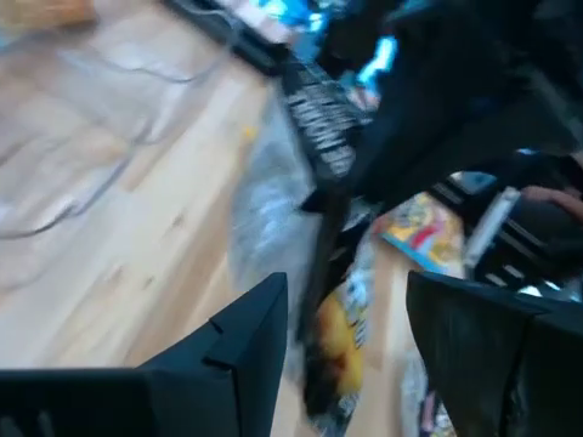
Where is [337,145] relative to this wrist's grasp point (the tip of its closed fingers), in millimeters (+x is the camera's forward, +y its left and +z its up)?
(48, -3, 49)

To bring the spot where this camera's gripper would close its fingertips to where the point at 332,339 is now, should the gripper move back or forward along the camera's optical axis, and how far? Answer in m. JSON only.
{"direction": "forward", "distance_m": 0.046}

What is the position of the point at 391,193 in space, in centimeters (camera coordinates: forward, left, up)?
(14.6, -3.8, 0.9)

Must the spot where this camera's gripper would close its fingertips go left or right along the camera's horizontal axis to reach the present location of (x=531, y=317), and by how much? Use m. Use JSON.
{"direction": "right", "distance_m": 0.021}

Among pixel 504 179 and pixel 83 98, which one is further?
pixel 504 179

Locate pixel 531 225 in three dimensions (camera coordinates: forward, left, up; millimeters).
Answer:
(846, -535, -15)

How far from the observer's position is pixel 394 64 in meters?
0.14

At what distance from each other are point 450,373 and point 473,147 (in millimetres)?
85

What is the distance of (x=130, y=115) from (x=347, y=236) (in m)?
0.39

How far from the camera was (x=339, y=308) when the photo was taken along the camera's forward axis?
6.04 inches

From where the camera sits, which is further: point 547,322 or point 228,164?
point 228,164

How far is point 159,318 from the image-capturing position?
13.99 inches

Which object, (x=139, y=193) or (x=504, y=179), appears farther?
(x=504, y=179)

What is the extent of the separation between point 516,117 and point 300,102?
0.285 feet

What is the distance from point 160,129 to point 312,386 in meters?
0.39

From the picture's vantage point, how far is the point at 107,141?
424 millimetres

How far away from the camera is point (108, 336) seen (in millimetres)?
327

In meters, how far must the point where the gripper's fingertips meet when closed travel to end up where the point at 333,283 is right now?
0.04

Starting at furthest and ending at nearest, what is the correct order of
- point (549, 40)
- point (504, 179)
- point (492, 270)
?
point (492, 270) > point (504, 179) > point (549, 40)

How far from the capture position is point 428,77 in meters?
0.13

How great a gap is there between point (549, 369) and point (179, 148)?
0.46m

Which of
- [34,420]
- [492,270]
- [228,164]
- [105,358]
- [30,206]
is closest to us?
[34,420]

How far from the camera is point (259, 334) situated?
70 mm

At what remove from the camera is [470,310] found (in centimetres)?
7.5

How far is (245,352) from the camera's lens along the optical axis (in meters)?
0.06

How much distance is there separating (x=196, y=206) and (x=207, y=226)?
25mm

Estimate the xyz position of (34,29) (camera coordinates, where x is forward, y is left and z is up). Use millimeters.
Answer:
(440, 279, 206)
